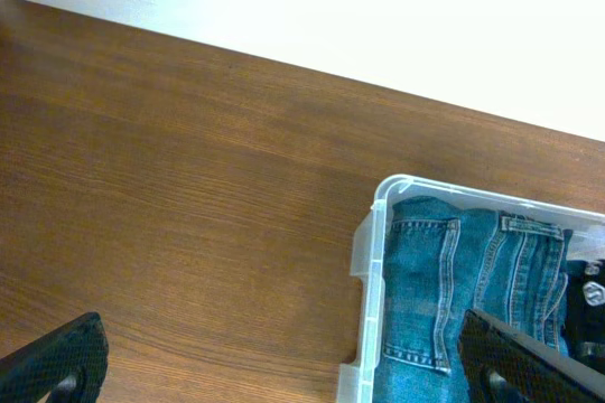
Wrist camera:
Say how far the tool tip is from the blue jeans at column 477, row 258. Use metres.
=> 0.321
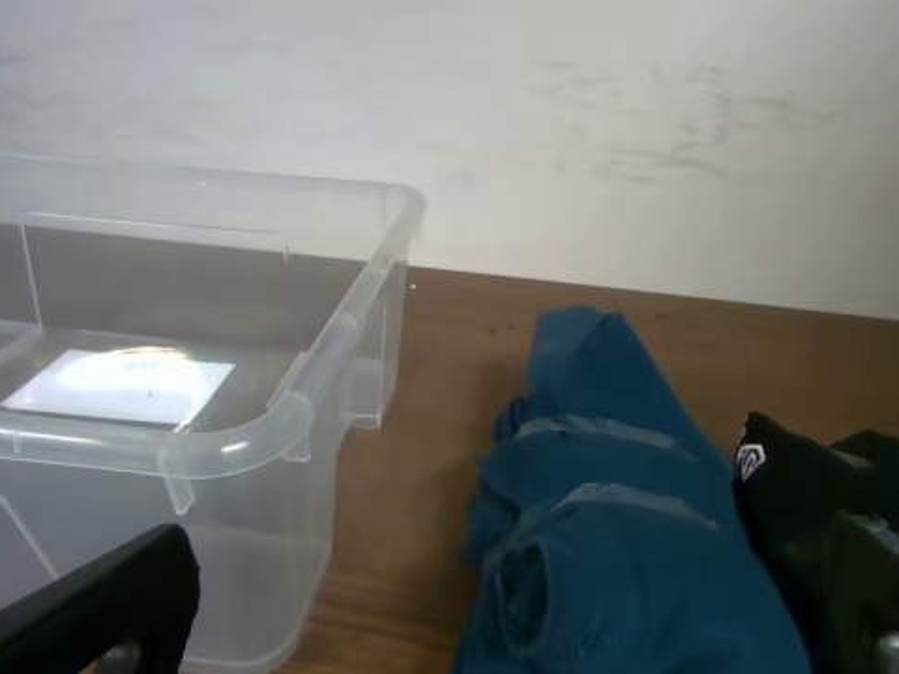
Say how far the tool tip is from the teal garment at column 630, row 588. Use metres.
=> 0.125
